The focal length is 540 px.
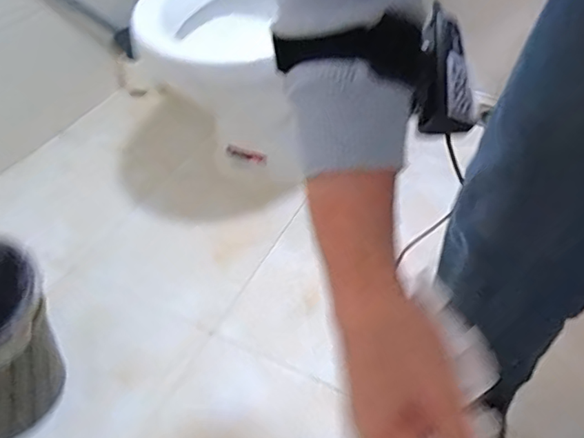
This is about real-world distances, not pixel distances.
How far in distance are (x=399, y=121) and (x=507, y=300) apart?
267mm

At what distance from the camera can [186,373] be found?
869mm

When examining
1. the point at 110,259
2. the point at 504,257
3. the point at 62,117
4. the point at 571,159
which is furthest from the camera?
the point at 62,117

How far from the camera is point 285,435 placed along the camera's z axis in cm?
81.1

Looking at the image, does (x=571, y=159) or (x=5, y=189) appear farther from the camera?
(x=5, y=189)

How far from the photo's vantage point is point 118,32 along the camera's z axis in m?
1.391

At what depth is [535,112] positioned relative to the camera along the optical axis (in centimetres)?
40.1

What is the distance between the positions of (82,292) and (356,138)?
2.725 feet

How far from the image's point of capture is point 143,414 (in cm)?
81.8

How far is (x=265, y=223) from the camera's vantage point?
1094 mm

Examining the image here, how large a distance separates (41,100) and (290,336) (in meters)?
0.848

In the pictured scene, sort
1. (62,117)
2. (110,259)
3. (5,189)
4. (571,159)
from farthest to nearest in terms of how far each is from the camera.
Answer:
1. (62,117)
2. (5,189)
3. (110,259)
4. (571,159)

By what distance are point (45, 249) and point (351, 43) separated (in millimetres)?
944

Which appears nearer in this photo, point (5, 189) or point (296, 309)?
point (296, 309)

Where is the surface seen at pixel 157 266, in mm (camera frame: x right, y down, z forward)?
(-248, 85, 1034)

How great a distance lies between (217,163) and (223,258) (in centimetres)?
27.4

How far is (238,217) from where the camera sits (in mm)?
1121

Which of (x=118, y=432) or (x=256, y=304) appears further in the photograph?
(x=256, y=304)

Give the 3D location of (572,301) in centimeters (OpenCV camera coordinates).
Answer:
(27.3, 7.8, 52.7)

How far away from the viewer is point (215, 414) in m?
0.831

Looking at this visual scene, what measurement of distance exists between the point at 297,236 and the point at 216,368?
0.300m

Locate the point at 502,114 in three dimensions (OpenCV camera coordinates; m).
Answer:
(0.167, -0.084, 0.419)

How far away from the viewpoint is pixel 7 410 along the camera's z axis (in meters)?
0.778
